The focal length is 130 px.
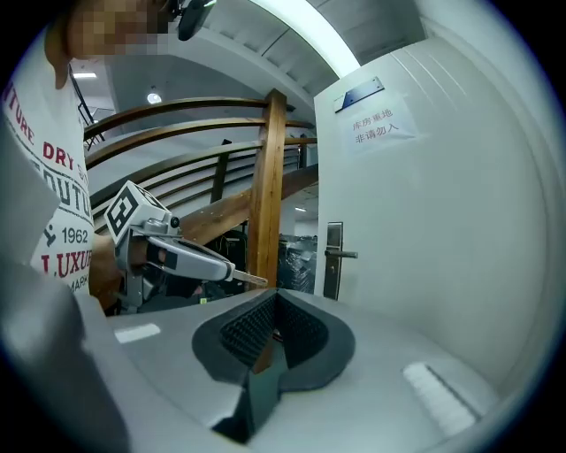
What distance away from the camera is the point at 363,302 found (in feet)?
1.392

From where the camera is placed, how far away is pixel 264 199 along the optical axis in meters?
0.830

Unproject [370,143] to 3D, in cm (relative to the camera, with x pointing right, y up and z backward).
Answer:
(37.4, 34.3, -45.4)

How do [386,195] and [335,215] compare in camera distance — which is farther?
[335,215]

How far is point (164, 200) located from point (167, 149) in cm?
84.5

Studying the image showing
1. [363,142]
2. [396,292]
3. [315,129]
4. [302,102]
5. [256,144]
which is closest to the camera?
[396,292]

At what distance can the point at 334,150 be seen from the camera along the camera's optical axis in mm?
596

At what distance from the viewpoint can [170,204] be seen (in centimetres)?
159.6

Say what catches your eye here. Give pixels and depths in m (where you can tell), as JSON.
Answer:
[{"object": "white door", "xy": [442, 231]}, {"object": "wooden post", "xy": [268, 176], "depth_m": 0.856}, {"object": "paper sign", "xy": [378, 125], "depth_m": 0.422}, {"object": "metal lock plate", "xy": [332, 263], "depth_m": 0.552}, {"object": "thin key", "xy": [251, 280]}]

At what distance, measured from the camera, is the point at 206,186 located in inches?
77.34

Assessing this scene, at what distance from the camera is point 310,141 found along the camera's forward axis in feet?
4.458

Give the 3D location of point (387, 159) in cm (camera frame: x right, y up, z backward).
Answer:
(40.2, 24.9, -40.3)

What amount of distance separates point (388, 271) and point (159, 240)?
0.588 meters

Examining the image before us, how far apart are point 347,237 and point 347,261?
99 mm

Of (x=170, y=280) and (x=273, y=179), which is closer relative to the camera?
(x=170, y=280)

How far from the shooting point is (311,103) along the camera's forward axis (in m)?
1.182

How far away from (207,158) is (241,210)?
39.0 cm

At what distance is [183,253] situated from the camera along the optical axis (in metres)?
0.132
